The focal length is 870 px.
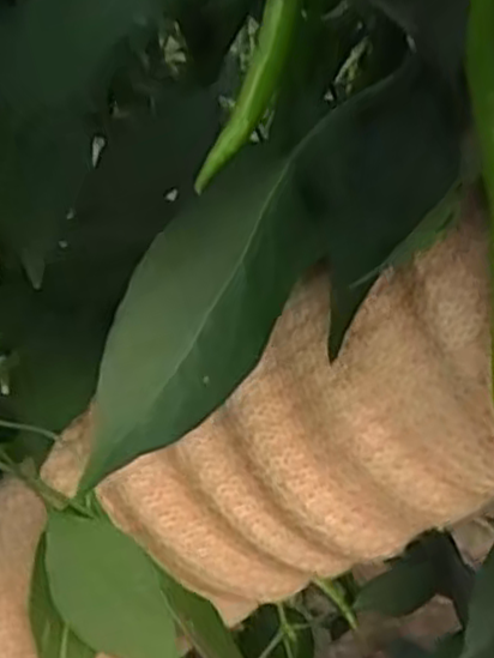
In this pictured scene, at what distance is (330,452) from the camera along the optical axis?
0.770 ft

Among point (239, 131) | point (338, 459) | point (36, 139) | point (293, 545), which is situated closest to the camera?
point (239, 131)

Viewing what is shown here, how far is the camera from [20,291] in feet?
0.843

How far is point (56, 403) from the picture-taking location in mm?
294

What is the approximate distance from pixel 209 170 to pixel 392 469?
10.0cm

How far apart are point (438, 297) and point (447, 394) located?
2.6 centimetres

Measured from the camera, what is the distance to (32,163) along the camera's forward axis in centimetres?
22.0

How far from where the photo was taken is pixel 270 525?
253 mm

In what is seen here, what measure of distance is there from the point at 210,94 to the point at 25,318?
0.089 metres

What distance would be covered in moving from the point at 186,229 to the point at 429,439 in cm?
8.8

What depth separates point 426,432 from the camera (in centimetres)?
22.4

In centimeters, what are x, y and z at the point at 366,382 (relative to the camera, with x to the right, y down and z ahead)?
(3.1, 1.4, 22.5)

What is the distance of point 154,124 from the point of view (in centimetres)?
22.8

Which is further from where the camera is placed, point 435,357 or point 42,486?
point 42,486

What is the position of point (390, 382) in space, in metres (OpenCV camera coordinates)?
(0.037, 0.014, 0.223)

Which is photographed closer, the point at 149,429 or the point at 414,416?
the point at 149,429

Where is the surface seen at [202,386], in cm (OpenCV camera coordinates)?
(-0.9, 1.2, 17.7)

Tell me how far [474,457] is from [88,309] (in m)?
0.126

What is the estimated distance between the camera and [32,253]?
0.820ft

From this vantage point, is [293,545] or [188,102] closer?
[188,102]

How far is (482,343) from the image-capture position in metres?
0.208

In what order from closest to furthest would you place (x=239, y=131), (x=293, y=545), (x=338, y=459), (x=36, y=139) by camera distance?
(x=239, y=131) → (x=36, y=139) → (x=338, y=459) → (x=293, y=545)

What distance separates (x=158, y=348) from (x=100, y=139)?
0.226 feet
